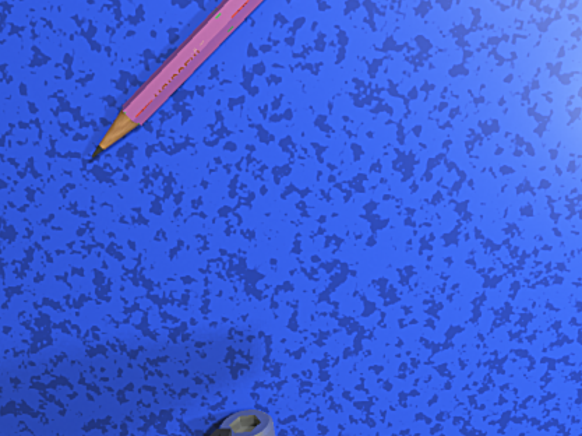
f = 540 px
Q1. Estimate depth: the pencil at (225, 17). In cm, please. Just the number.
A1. 20.4

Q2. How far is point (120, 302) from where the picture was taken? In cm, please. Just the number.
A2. 24.4

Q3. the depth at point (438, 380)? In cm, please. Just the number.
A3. 24.2

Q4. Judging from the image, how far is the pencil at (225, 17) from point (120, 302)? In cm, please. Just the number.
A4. 12.9

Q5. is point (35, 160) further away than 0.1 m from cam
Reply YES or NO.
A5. YES

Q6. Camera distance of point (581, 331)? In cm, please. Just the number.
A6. 23.2

